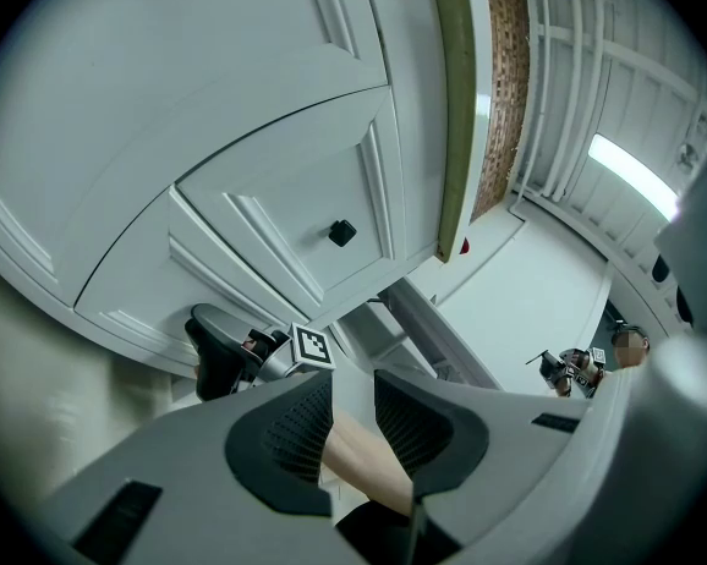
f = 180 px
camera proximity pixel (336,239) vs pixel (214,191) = pixel (214,191)
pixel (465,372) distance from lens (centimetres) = 48
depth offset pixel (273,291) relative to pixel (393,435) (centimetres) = 16
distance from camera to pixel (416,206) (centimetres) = 27
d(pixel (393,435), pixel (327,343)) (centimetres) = 20
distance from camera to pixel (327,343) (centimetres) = 28
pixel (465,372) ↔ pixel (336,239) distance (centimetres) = 55
